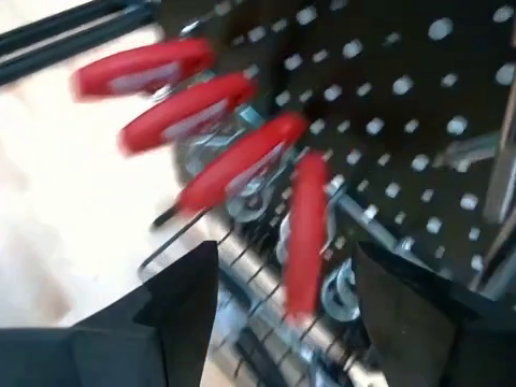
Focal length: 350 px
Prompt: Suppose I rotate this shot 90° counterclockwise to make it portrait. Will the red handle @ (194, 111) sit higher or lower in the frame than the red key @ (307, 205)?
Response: Lower.

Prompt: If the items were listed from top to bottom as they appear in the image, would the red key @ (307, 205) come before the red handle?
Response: No.

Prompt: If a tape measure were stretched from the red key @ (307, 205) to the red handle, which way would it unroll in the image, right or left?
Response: Left.

